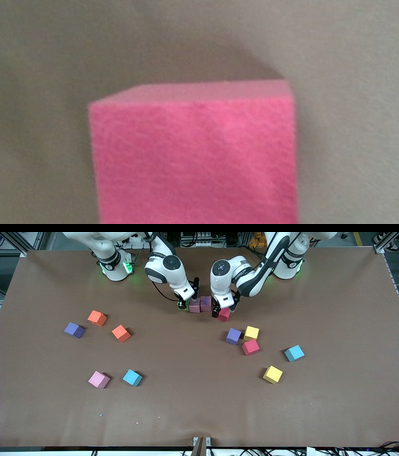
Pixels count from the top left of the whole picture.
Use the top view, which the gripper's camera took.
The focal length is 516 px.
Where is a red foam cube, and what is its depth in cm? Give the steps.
Pixel: (198, 191)
Edge pixels: (97, 196), (296, 188)
Apparent span = √((296 - 97)² + (196 - 188)²) = 199 px
Real span ≈ 5.8 cm
Distance = focal length · real span / apparent span = 516 · 5.8 / 199 = 15.0 cm
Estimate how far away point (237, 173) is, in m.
0.147
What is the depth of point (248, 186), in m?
0.147
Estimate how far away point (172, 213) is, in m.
0.150
